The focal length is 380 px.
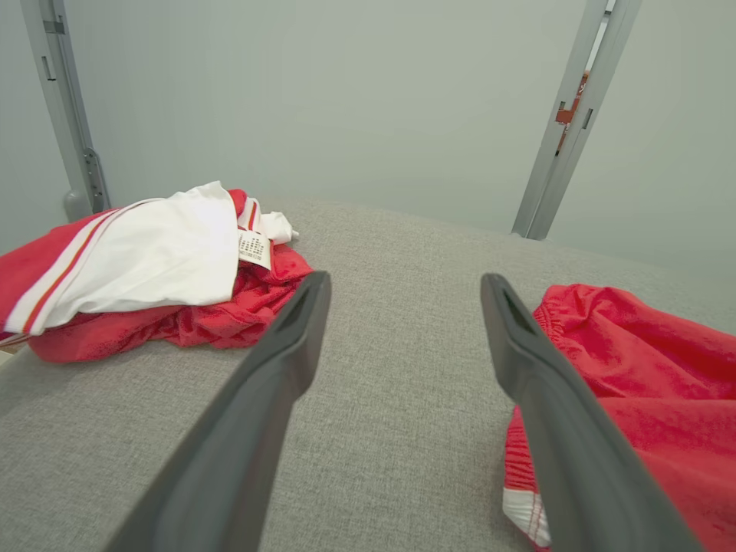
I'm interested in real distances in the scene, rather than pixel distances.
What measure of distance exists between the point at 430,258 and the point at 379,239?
0.202 ft

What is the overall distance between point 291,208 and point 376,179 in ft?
1.160

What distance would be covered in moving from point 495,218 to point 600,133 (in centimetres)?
23.9

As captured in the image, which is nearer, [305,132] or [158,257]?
[158,257]

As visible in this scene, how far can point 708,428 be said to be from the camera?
0.175 metres

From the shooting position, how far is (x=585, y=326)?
26.8 centimetres

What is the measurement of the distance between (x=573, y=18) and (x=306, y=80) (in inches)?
18.58

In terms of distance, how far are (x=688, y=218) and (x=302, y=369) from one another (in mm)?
865

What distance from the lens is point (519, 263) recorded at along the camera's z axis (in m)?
0.389

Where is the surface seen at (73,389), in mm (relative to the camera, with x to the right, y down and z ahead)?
(-176, 68, 234)

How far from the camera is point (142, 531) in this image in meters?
0.052

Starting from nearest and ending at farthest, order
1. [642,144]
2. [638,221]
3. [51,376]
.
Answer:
[51,376], [642,144], [638,221]

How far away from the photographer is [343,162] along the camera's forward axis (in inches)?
30.51

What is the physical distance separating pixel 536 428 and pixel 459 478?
0.153m

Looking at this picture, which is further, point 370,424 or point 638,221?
point 638,221

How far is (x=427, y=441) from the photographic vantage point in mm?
216

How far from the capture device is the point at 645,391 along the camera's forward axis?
0.220 meters

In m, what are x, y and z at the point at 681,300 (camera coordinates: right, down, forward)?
(0.326, 0.026, 0.363)

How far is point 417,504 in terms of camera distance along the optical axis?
0.624ft

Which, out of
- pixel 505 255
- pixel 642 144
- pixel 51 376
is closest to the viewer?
pixel 51 376

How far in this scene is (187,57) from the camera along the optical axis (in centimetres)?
73.8

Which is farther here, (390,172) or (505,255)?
(390,172)

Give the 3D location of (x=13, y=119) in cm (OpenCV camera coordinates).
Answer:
(-51.6, -22.8, 54.9)
